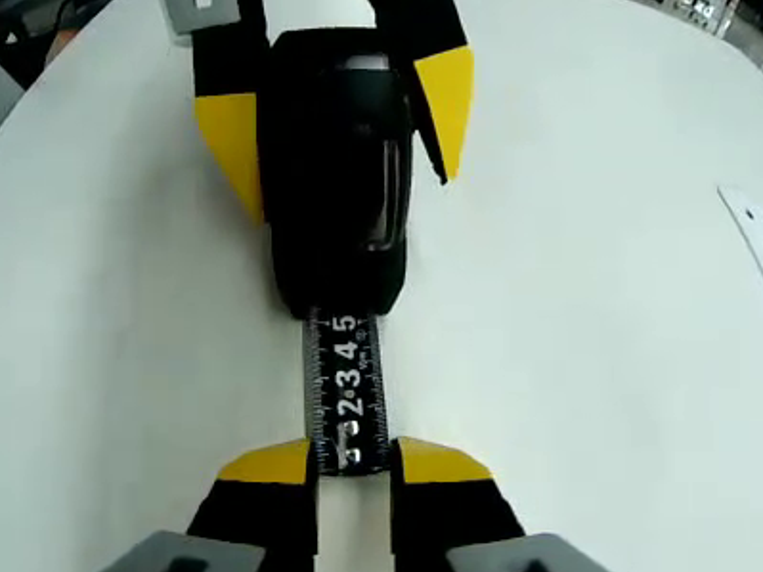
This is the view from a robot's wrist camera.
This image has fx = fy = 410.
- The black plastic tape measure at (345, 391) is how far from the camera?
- Roughly 12.3 cm from the viewpoint.
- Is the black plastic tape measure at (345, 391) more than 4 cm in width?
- No.
